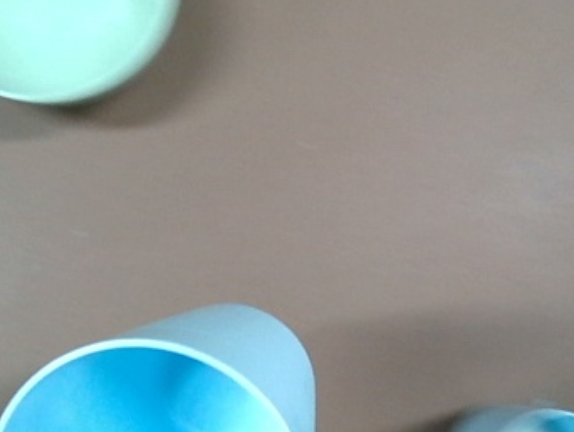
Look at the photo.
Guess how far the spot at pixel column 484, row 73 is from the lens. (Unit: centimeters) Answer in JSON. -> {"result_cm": 41.9}
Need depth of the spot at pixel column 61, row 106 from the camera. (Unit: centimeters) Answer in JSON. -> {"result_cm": 39.6}
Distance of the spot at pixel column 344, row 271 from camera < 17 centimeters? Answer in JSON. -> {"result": false}
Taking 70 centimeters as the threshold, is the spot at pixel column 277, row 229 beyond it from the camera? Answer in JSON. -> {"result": false}
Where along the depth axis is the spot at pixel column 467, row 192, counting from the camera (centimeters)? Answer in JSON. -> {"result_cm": 41.0}
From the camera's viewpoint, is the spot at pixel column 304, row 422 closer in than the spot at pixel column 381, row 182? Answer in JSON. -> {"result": true}
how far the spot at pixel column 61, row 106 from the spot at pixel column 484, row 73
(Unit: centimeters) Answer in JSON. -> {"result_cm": 26.2}
